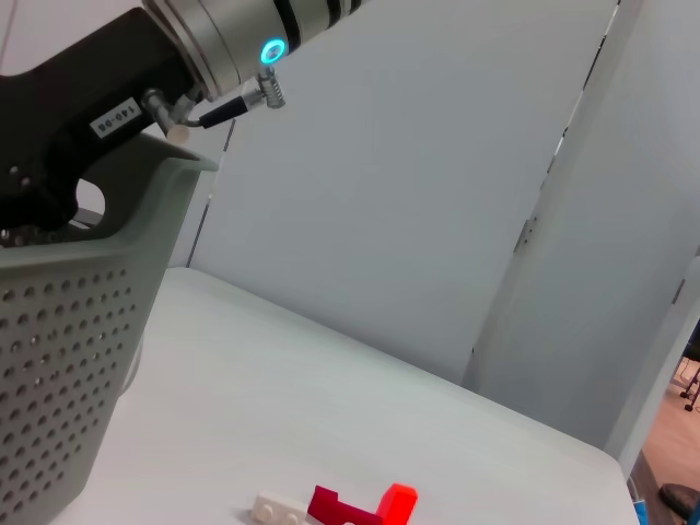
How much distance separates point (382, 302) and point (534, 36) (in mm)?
369

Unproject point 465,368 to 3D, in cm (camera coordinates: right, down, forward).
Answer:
(16.0, 13.1, 87.0)

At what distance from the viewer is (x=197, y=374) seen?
0.576 metres

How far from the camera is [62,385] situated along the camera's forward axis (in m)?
0.278

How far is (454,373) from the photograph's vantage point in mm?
863

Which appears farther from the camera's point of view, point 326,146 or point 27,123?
point 326,146

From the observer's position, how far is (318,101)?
84.0 centimetres

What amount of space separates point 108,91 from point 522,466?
52.1 centimetres

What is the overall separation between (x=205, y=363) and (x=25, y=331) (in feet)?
1.222

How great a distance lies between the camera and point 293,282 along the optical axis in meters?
0.880

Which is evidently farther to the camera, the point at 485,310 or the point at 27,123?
the point at 485,310

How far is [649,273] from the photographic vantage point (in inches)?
32.44

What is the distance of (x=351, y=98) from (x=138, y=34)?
568 mm

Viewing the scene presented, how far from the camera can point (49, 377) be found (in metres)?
0.265

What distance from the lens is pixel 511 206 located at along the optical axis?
0.821 meters

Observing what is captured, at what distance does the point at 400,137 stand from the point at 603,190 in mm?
255

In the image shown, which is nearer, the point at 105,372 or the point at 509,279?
the point at 105,372

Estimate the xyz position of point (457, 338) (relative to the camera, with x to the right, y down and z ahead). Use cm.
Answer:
(14.7, 9.1, 85.6)

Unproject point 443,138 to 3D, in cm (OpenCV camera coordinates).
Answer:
(12.4, -15.9, 82.2)

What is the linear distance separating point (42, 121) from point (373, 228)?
600 millimetres

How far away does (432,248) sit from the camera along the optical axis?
2.768 feet
